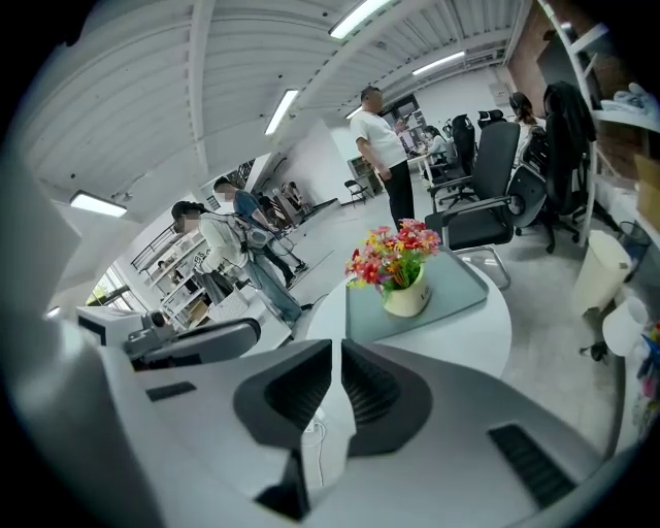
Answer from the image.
foreground pick, point (x=324, y=281) vs point (x=276, y=324)	point (x=276, y=324)
closer to viewer point (x=387, y=134) vs point (x=369, y=195)	point (x=387, y=134)
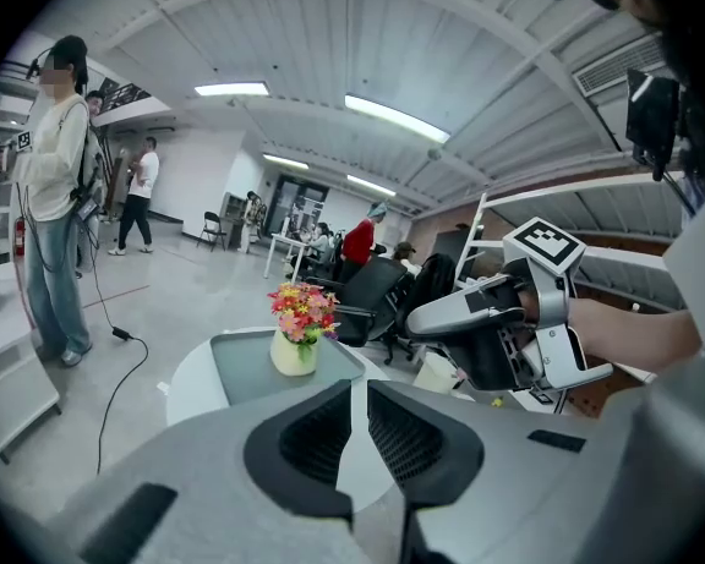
foreground pick, point (x=497, y=178) vs point (x=289, y=268)	point (x=497, y=178)
closer to viewer point (x=410, y=283) vs point (x=416, y=379)	point (x=416, y=379)
